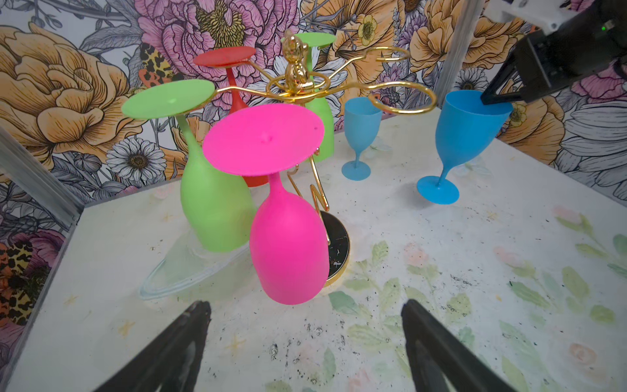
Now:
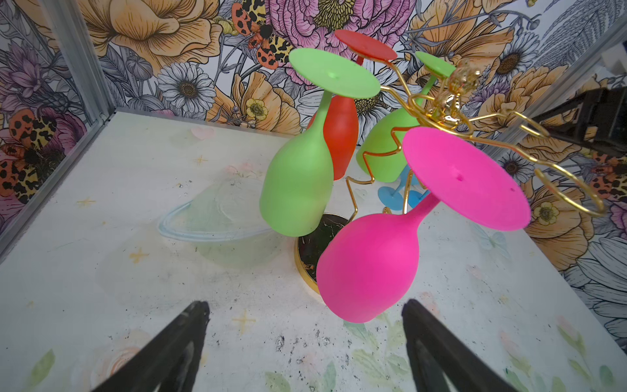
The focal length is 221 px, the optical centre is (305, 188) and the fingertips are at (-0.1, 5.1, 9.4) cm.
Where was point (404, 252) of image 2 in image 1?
[297, 217]
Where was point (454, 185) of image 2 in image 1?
[264, 149]
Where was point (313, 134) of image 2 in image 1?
[194, 156]
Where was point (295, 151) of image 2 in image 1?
[191, 177]
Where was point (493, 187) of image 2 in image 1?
[299, 132]
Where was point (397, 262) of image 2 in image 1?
[295, 229]
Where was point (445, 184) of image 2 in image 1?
[254, 152]
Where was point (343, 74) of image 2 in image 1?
[183, 95]
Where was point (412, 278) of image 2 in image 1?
[324, 236]
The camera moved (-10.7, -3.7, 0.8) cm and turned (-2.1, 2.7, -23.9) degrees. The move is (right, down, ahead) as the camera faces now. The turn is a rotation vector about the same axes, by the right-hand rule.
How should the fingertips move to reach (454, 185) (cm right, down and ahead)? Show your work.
Same point in image 1: (264, 149)
Lens distortion: small
With the camera's turn undone = (264, 149) rotated by (2.1, -2.7, 23.9) degrees = (274, 125)
Shift in x = 274 - 454 = -180 px
Pixels from centre = 274 - 305 = -31 px
Depth = (focal length · move right - pixels from centre · move ahead) / shift = (221 · (-10.7) - (-31) · 0.8) / (-180) = (-2364.7 - (-24.8)) / (-180) = -2339.9 / (-180) = 13.0 cm
Right of the camera = (x - centre x) · depth / focal length = (454 - 305) · 13.0 / 221 = 8.8 cm
Down from the camera = (y - centre y) · depth / focal length = (185 - 188) · 13.0 / 221 = -0.2 cm
Offset = (right, down, depth) - fingertips = (8.8, -0.2, 13.0) - (-0.1, 5.1, 9.4) = (8.9, -5.3, 3.6) cm
If I closed now, would that point be between the fingertips? no
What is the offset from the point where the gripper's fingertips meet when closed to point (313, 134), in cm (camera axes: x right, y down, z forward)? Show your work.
Same point in image 1: (194, 156)
Lens distortion: small
With the camera's turn undone = (194, 156) rotated by (2.1, -2.7, 23.9) degrees = (205, 101)
Shift in x = 205 - 313 = -108 px
Pixels from centre = 205 - 305 = -100 px
Depth = (focal length · move right - pixels from centre · move ahead) / shift = (221 · (-10.7) - (-100) · 0.8) / (-108) = (-2364.7 - (-80)) / (-108) = -2284.7 / (-108) = 21.2 cm
Right of the camera ≈ 0.7 cm
Down from the camera ≈ -4.9 cm
Offset = (right, down, depth) - fingertips = (0.7, -4.9, 21.2) - (-0.1, 5.1, 9.4) = (0.8, -10.0, 11.8) cm
If I closed now, would that point be between the fingertips? no
